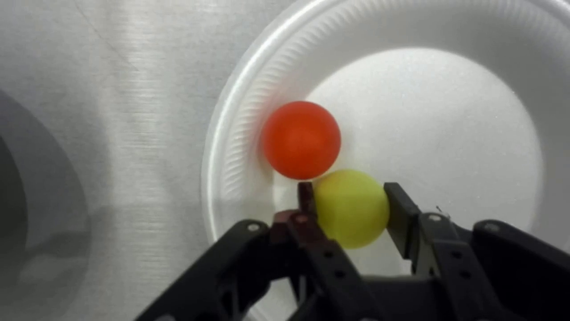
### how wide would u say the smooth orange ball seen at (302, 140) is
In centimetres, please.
Just about 3.9 centimetres.

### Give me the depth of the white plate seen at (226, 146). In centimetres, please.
Looks like 16.3 centimetres.

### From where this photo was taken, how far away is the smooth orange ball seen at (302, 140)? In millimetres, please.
154 millimetres.

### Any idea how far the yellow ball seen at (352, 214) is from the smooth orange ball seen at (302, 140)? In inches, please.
Looks like 1.7 inches.

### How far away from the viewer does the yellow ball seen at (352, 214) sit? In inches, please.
That's 6.1 inches.

